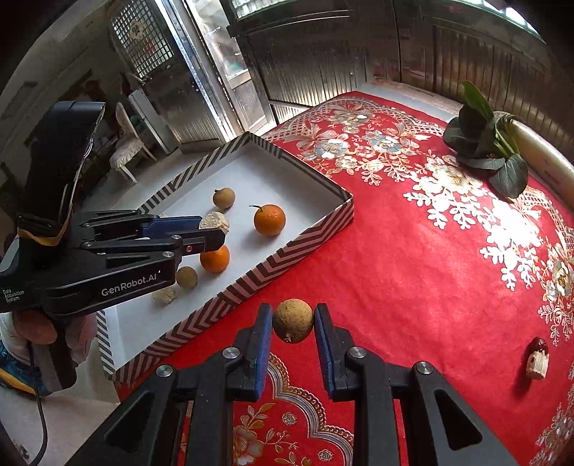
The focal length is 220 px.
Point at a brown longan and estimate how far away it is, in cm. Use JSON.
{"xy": [292, 319], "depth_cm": 11.2}
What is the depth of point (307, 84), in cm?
70.1
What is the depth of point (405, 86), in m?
0.375
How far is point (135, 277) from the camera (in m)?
0.091
